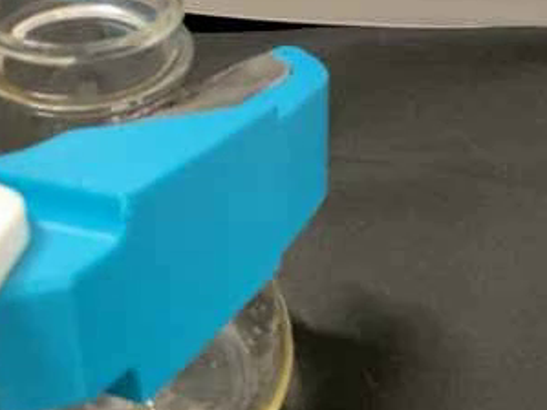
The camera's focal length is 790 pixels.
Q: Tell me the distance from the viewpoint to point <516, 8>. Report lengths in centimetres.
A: I'd estimate 33.8 centimetres.
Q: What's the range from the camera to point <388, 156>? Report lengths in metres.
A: The camera is 0.285 metres from point <388, 156>.
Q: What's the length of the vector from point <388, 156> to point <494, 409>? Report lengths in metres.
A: Straight line: 0.105 metres.
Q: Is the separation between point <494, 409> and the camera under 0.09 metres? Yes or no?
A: No.
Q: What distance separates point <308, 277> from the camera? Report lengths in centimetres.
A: That's 24.4 centimetres.
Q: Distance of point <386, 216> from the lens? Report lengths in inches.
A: The depth is 10.4 inches.
